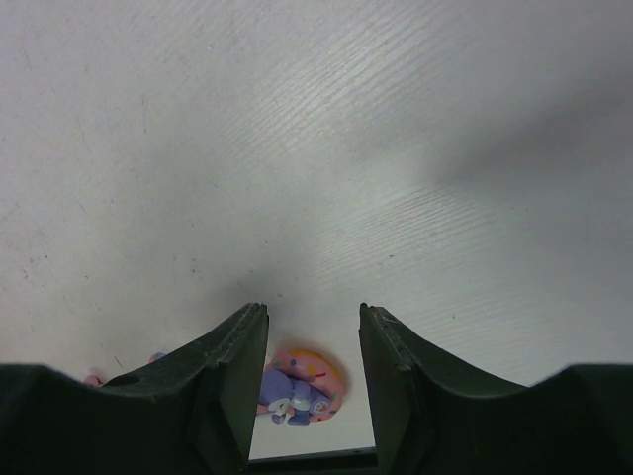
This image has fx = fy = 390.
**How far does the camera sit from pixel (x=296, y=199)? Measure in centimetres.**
approximately 23.8 centimetres

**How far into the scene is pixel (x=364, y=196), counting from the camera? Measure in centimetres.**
approximately 22.2 centimetres

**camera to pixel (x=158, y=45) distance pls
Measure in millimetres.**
approximately 228 millimetres

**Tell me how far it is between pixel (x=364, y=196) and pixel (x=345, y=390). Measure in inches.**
approximately 6.1 inches

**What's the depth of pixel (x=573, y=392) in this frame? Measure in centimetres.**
approximately 3.1 centimetres

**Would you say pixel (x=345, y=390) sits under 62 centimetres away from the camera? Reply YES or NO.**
YES

